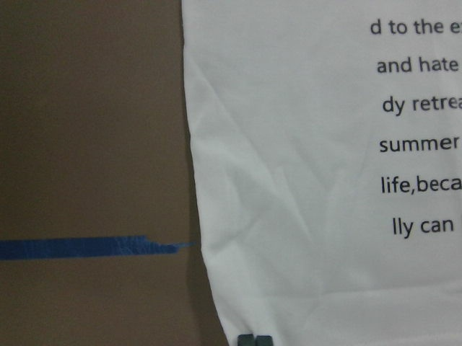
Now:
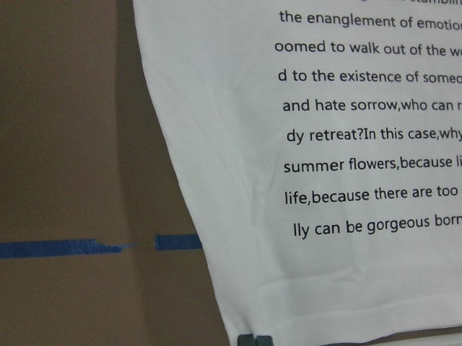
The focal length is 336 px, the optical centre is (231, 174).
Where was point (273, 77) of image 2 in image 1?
[364, 30]
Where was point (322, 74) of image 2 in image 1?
[427, 25]
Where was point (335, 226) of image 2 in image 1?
[447, 222]
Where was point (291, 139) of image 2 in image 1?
[388, 109]
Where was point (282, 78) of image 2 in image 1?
[375, 31]
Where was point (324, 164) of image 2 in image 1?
[432, 141]
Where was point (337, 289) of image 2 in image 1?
[451, 304]
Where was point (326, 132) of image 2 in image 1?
[434, 99]
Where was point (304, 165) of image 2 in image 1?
[405, 142]
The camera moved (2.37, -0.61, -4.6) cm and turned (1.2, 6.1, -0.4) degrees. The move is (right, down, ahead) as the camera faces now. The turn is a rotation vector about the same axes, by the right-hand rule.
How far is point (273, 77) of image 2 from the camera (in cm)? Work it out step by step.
Same point in image 1: (364, 30)
Lens distortion: small
Corrected for the turn = (364, 30) rotated by (-1.2, -6.1, 0.4) degrees = (324, 44)
Disparity in x = 324 − 273 = 51 px
Pixels from centre = 324 − 231 = 93 px
Depth = (focal length × move right − pixels from centre × move ahead) / disparity = (336 × 2.37 − 93 × (-4.6)) / 51 = (796.32 − (-427.8)) / 51 = 1224.12 / 51 = 24.0 cm
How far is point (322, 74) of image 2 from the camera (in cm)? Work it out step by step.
Same point in image 1: (427, 25)
Lens distortion: small
Corrected for the turn = (427, 25) rotated by (-1.2, -6.1, 0.4) degrees = (381, 42)
Disparity in x = 381 − 322 = 59 px
Pixels from centre = 381 − 231 = 150 px
Depth = (focal length × move right − pixels from centre × move ahead) / disparity = (336 × 2.37 − 150 × (-4.6)) / 59 = (796.32 − (-690)) / 59 = 1486.32 / 59 = 25.2 cm
